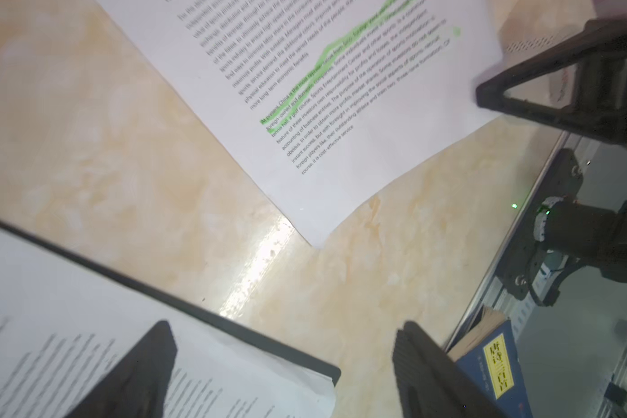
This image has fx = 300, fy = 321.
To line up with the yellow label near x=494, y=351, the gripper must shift right.
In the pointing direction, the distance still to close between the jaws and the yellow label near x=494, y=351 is 16.4 centimetres.
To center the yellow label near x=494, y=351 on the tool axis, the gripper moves 25.3 centimetres to the right and 25.7 centimetres down.
